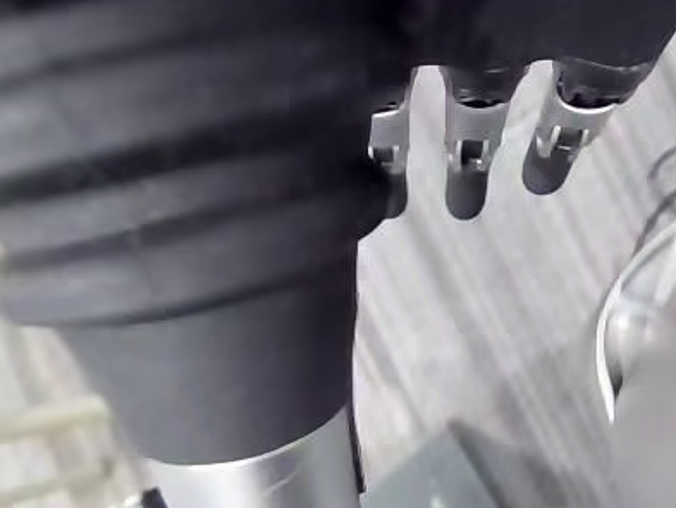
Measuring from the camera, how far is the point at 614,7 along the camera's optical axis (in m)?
0.077

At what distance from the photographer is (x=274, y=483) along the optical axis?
0.059m

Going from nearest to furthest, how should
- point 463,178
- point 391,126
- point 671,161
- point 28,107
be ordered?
point 28,107, point 391,126, point 463,178, point 671,161

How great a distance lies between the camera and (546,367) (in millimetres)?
581

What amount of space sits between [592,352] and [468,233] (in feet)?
0.657

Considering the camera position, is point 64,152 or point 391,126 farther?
point 391,126

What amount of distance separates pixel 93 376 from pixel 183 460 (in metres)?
0.014

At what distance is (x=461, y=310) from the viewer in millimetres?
634

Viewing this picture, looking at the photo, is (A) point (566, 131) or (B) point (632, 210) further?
(B) point (632, 210)

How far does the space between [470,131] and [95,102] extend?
12.3cm

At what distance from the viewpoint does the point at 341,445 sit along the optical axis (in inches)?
2.60

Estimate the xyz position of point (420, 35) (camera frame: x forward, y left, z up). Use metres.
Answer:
(0.068, -0.010, 0.027)

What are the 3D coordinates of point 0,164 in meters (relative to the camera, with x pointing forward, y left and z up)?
(0.050, 0.029, 0.008)

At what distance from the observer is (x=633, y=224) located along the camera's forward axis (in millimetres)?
537

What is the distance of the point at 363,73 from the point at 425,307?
0.618 meters

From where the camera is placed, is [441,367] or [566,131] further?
[441,367]

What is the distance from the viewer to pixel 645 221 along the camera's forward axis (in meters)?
0.531

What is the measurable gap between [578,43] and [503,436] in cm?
60.5

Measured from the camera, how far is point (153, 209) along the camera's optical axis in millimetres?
52

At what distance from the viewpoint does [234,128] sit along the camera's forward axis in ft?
0.166

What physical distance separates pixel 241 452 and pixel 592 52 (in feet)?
0.274

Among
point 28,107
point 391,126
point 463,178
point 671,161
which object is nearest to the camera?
point 28,107

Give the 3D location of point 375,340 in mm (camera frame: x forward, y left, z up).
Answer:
(694, -52, -117)
